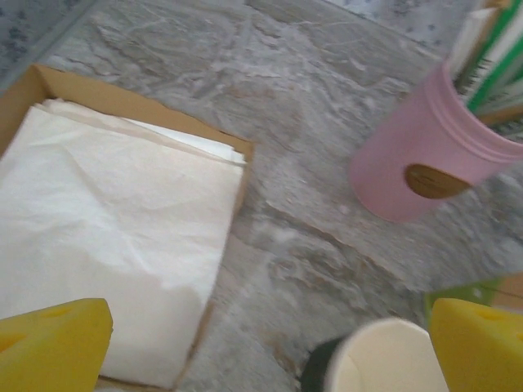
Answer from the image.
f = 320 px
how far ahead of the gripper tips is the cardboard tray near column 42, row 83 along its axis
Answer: 9.2 in ahead.
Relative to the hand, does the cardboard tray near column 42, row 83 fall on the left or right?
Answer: Should be left.
